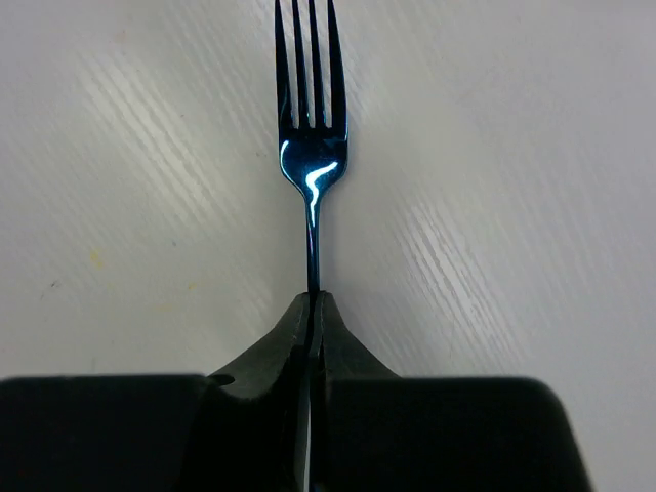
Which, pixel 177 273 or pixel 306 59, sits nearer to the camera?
pixel 306 59

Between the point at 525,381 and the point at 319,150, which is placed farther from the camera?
the point at 319,150

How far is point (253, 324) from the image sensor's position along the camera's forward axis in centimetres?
16.4

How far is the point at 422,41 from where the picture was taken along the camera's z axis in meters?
0.14

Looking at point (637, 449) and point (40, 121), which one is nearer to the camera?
point (40, 121)

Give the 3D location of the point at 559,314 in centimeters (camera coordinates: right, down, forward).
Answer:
(9.1, 2.6, 16.0)

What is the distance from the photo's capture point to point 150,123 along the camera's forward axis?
0.15 metres

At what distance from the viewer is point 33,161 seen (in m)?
0.15

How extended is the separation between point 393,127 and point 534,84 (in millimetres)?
51

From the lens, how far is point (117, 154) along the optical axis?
14.9 cm

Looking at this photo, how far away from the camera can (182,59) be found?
0.460 ft

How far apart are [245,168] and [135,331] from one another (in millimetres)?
82

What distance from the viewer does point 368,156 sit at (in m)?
0.15

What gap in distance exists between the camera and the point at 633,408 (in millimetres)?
170

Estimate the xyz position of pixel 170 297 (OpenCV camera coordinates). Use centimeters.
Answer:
(-6.4, 2.0, 16.2)

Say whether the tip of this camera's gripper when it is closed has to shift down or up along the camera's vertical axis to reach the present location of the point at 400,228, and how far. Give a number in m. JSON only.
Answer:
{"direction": "up", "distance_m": 0.027}

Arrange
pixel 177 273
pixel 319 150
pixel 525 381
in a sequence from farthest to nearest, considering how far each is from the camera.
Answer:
pixel 177 273 → pixel 319 150 → pixel 525 381

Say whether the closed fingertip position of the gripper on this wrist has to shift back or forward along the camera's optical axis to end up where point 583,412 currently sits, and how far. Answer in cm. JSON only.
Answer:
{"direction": "forward", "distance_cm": 2.2}

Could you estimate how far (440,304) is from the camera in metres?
0.16

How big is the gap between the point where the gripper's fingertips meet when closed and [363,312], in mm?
23

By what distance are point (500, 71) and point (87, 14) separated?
0.14 meters

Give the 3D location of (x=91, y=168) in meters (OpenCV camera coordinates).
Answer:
(-0.089, -0.030, 0.150)

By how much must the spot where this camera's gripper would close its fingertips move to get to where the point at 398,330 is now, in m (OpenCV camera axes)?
(0.033, 0.014, 0.014)

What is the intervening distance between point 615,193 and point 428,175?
0.07 meters

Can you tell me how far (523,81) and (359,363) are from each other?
0.387 ft

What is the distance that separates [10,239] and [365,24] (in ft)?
0.51

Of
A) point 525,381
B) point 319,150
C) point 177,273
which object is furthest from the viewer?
point 177,273
